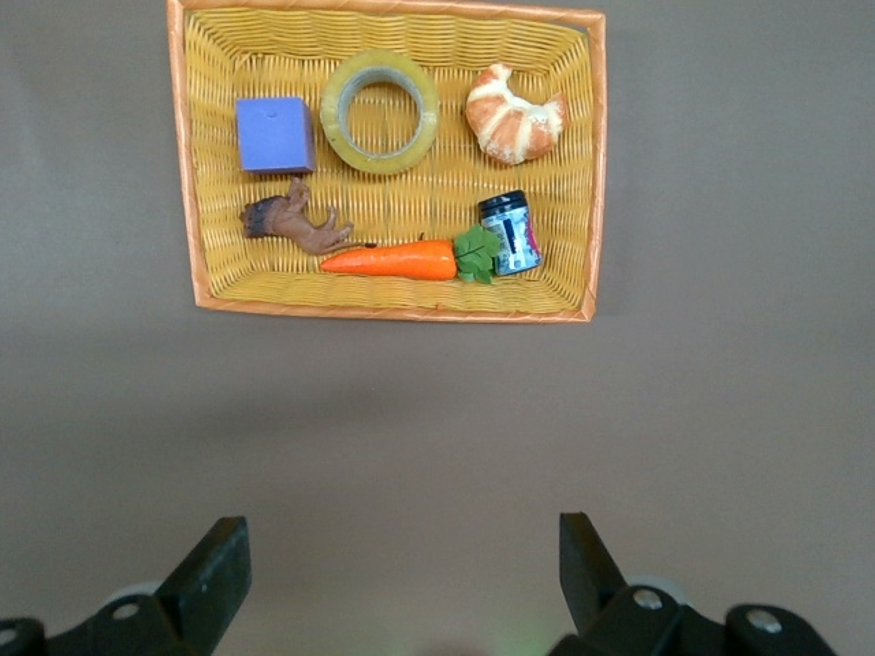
1. When listing objects in order starting from the image's left edge, does the tape come after or before the gripper?
Before
2. If a laser pointer held at the tape put its dot on the croissant, in which direction across the image was it shining, right or left?
Right
